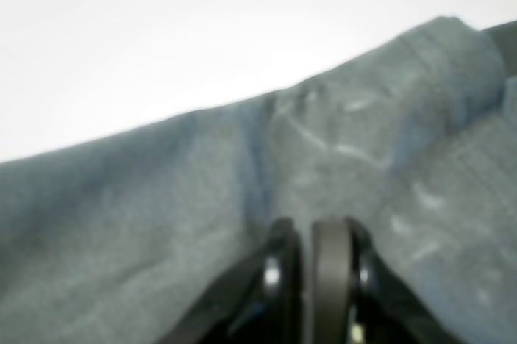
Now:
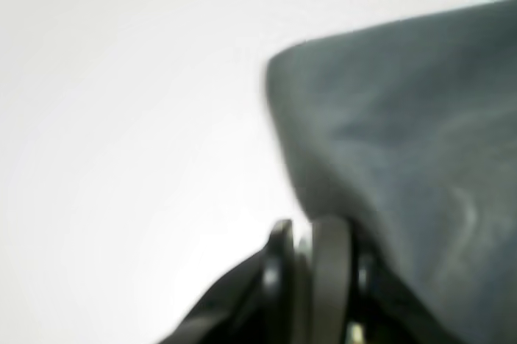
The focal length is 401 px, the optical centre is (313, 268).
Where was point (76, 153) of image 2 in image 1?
out of view
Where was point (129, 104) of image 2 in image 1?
out of view
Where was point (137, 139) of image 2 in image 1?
out of view
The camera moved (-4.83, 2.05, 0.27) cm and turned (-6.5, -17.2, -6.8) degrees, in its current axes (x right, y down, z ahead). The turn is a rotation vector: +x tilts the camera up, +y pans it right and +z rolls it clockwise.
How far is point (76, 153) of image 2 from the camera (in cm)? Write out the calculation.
Match in image 1: out of view, so can't triangulate
Depth by eye ≈ 14.4 cm
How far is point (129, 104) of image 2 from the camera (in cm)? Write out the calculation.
Match in image 1: out of view, so can't triangulate
Depth by eye ≈ 14.7 cm
